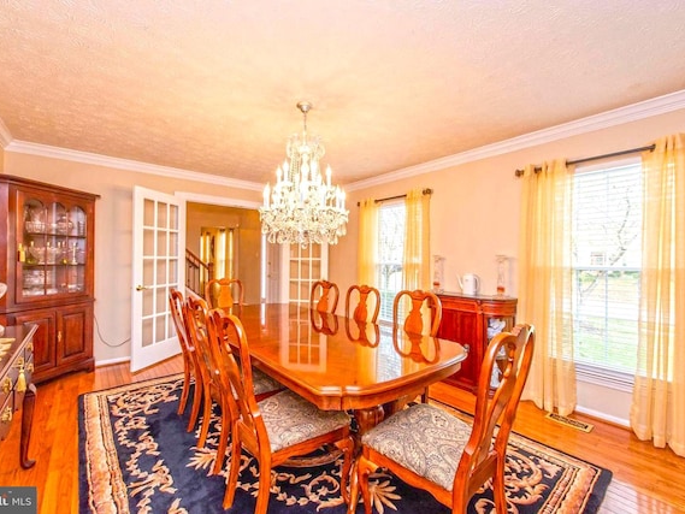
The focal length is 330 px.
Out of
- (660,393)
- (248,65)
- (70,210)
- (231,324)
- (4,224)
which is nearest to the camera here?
(231,324)

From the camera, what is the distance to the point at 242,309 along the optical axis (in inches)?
128

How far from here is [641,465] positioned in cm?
208

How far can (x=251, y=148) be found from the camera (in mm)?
3381

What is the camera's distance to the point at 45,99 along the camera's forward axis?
2.36 metres

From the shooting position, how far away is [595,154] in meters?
2.70

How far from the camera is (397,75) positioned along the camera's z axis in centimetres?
204

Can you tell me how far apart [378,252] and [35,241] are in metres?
3.76

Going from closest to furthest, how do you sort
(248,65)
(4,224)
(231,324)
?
(231,324)
(248,65)
(4,224)

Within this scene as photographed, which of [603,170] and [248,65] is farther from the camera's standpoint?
[603,170]

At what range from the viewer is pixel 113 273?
3.84 metres

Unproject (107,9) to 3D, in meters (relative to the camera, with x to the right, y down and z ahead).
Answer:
(-1.08, -1.14, 1.50)

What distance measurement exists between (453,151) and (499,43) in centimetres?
179

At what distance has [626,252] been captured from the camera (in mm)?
2593

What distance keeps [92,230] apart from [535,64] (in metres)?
4.17

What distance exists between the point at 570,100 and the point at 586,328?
5.94ft

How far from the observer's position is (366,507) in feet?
4.96

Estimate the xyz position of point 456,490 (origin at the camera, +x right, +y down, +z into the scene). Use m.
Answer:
(0.42, 0.87, 1.23)

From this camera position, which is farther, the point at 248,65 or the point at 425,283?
the point at 425,283

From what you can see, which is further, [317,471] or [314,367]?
[317,471]

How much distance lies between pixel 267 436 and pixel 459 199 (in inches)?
121

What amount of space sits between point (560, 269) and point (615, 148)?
101 centimetres

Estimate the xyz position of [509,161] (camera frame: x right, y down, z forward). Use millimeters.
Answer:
(1633, -928, 3244)
